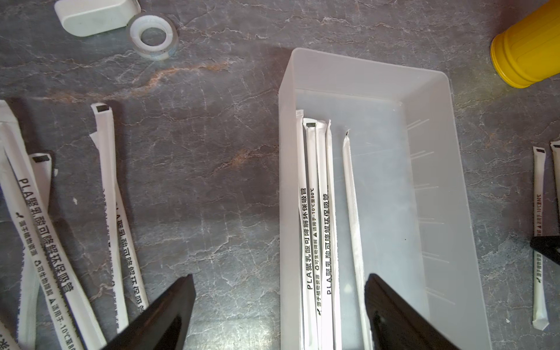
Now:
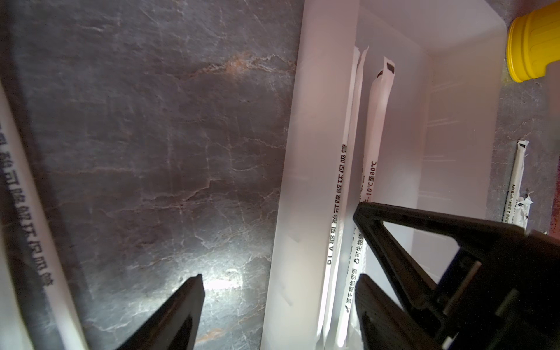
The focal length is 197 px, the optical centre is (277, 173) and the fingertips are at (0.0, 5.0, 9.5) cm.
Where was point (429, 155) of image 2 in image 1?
[417, 184]
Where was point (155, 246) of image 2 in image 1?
[197, 286]
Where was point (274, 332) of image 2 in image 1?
out of view
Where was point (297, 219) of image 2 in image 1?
[287, 257]
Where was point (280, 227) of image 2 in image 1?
[281, 265]
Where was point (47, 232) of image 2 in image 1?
[141, 281]
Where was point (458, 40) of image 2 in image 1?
[413, 89]
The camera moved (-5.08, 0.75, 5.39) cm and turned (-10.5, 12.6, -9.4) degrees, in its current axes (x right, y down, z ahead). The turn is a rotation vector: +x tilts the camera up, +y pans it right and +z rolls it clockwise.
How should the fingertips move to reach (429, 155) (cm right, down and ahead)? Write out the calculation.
Match in image 1: (417, 184)
Lens distortion: small
Corrected for the turn = (417, 184) rotated by (10.5, -12.6, 9.4) degrees = (359, 165)
Disparity in x = 359 - 429 = -70 px
Pixels from centre = 359 - 277 = 82 px
Depth = (focal length * move right - pixels from centre * move ahead) / disparity = (197 * (-5.08) - 82 * 5.39) / (-70) = (-1000.76 - 441.98) / (-70) = -1442.74 / (-70) = 20.6 cm
Right of the camera = (x - centre x) * depth / focal length = (429 - 277) * 20.6 / 197 = 15.9 cm
Down from the camera = (y - centre y) * depth / focal length = (155 - 173) * 20.6 / 197 = -1.9 cm
From the fingertips = (right, down, depth) - fingertips = (15.9, -1.9, 20.6) - (0.0, 5.0, 9.5) = (15.9, -6.9, 11.1) cm
Between the fingers? no
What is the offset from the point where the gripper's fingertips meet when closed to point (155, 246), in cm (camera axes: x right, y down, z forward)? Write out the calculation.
Match in image 1: (197, 286)
Lens distortion: small
Corrected for the turn = (197, 286) rotated by (10.5, -12.6, 9.4) degrees = (134, 235)
Disparity in x = 134 - 155 = -21 px
Pixels from centre = 134 - 277 = -143 px
Depth = (focal length * move right - pixels from centre * move ahead) / disparity = (197 * (-5.08) - (-143) * 5.39) / (-21) = (-1000.76 - (-770.77)) / (-21) = -229.99 / (-21) = 11.0 cm
Right of the camera: about -6.9 cm
Down from the camera: about 3.8 cm
From the fingertips = (right, down, depth) - fingertips = (-6.9, 3.8, 11.0) - (0.0, 5.0, 9.5) = (-6.9, -1.2, 1.5) cm
Between the fingers? no
